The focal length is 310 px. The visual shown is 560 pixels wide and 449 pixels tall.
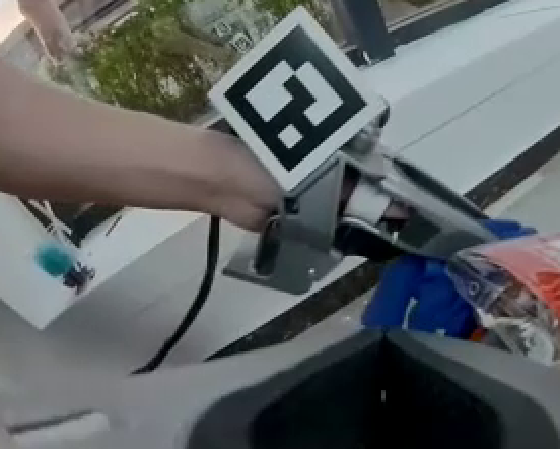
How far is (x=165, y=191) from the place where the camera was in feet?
0.65

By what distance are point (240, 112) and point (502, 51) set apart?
60.4 centimetres

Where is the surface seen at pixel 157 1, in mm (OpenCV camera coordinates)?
(-321, -495, 625)

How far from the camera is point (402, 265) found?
0.643ft

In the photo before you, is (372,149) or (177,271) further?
(177,271)

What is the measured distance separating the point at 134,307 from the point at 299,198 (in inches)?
22.61

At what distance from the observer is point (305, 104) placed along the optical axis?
0.445ft

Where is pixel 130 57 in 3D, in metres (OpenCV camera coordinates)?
(-0.381, -0.378, 0.688)

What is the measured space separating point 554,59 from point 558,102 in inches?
4.96

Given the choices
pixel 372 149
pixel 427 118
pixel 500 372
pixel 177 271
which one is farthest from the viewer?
pixel 177 271

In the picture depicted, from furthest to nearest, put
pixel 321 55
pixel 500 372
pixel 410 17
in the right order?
pixel 410 17, pixel 321 55, pixel 500 372

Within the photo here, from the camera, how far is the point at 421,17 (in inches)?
25.30

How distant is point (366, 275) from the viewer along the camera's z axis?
2.242ft

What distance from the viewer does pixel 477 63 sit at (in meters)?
0.45

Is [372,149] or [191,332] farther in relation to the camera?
[191,332]

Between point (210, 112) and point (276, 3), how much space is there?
1.044 feet

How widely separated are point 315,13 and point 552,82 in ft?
2.07

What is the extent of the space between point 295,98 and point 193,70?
0.70 m

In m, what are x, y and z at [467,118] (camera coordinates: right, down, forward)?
(0.369, -0.211, 0.509)

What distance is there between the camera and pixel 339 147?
0.14 meters

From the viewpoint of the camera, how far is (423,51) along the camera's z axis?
58.8 cm

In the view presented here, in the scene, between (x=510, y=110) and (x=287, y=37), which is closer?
(x=287, y=37)

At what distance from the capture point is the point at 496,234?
6.77 inches
